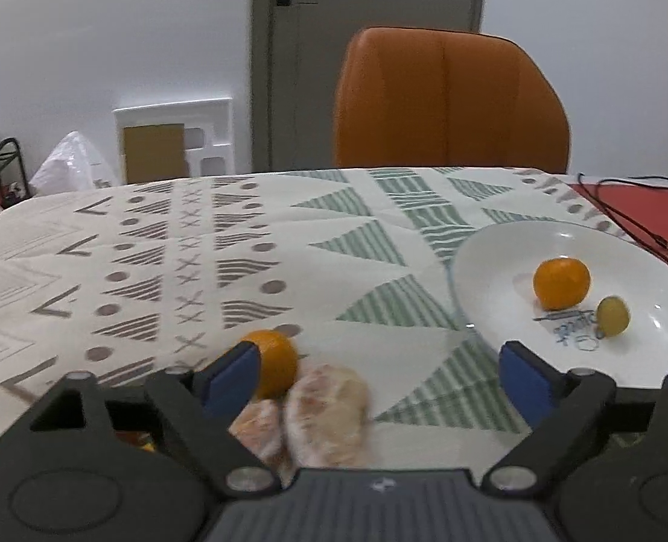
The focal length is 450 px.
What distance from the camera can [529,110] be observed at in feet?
2.422

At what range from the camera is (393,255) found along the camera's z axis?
356mm

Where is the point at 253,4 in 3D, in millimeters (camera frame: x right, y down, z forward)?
(-305, -917, 1349)

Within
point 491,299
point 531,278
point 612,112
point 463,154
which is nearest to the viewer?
point 491,299

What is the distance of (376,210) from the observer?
420mm

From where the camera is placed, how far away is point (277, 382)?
233mm

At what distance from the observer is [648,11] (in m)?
0.716

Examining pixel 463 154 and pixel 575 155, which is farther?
pixel 575 155

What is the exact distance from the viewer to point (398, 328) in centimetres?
28.6

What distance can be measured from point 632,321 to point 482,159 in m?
0.563

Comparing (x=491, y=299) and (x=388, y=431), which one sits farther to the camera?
(x=491, y=299)

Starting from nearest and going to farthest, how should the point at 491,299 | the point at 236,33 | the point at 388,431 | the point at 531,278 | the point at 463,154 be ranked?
the point at 388,431, the point at 491,299, the point at 531,278, the point at 463,154, the point at 236,33

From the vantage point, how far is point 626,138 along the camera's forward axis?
2.967ft

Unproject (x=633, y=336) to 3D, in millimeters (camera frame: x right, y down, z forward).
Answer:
(216, 51, 271)

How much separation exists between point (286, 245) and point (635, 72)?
98.9 centimetres

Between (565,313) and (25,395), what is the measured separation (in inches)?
14.58

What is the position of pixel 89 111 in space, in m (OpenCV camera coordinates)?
(-0.942, -0.578, 1.436)

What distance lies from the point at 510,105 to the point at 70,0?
59.81 inches

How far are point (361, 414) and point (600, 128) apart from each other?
112.1 centimetres

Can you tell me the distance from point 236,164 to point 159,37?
1.880 ft

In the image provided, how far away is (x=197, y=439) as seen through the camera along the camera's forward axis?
73 millimetres

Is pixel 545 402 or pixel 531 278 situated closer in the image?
pixel 545 402

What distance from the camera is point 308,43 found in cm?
146.3
